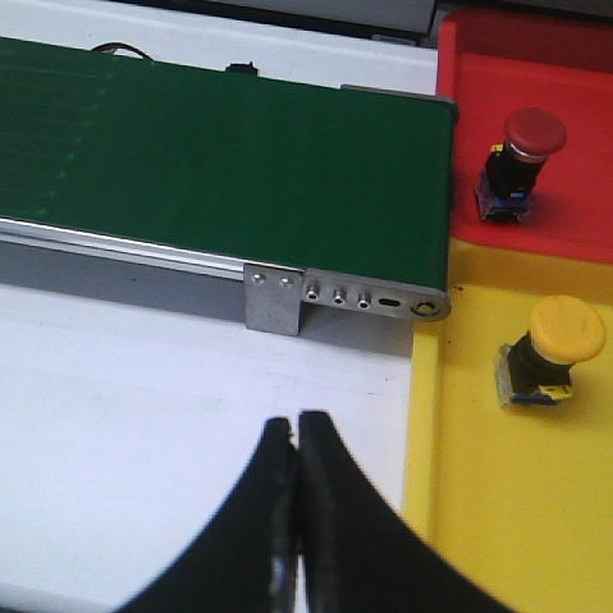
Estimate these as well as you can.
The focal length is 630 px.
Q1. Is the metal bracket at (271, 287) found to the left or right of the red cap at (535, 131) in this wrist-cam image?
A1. left

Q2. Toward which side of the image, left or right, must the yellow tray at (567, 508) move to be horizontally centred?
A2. left

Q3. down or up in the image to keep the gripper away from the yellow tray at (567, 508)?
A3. up

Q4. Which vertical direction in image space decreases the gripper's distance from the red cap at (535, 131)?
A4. up

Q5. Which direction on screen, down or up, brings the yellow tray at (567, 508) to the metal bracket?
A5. up

